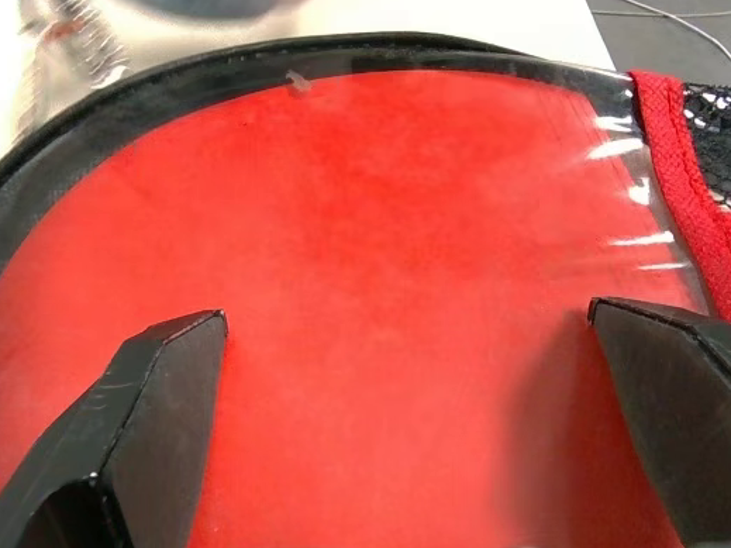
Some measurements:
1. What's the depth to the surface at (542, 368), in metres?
Depth: 0.108 metres.
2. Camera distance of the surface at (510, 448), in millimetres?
Estimated at 100 millimetres.
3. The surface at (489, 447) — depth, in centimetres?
The depth is 10.0 centimetres.
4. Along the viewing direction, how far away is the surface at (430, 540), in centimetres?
9.3 centimetres or so.
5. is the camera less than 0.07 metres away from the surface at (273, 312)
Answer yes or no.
no
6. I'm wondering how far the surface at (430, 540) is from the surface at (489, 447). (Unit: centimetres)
Somewhere around 1.9 centimetres.
